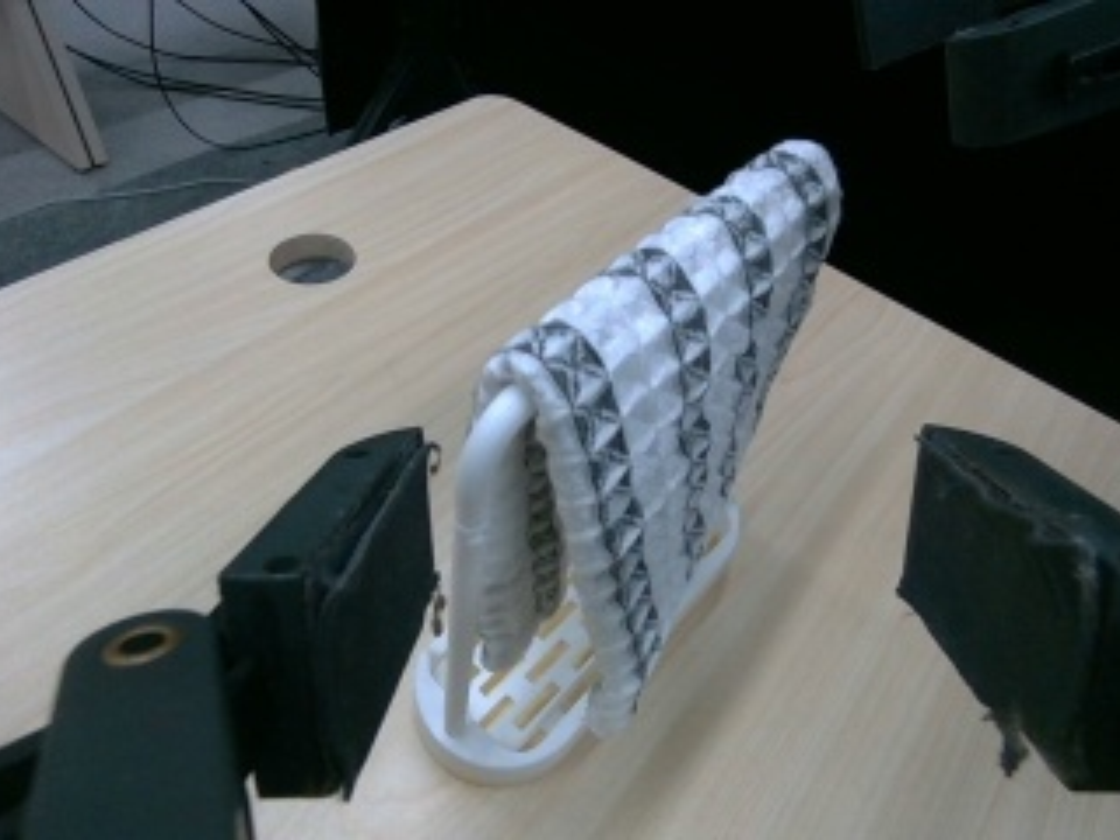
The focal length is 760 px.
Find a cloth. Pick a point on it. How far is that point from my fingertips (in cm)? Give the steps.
Where the fingertips would meet: at (677, 470), depth ≈ 11.4 cm
Cloth: at (645, 362), depth ≈ 16.1 cm
Forward = object depth − fingertip depth = 16.1 − 11.4 = 4.7 cm
Right of the fingertips ≈ -0.3 cm
Down from the fingertips ≈ -2.0 cm
Total distance = √(forward² + right² + down²) = √(4.7² + (-0.3)² + (-2.0)²) = 5.1 cm
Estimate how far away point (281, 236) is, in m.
0.46
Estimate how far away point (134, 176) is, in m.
1.48
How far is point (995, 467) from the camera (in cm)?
8.5
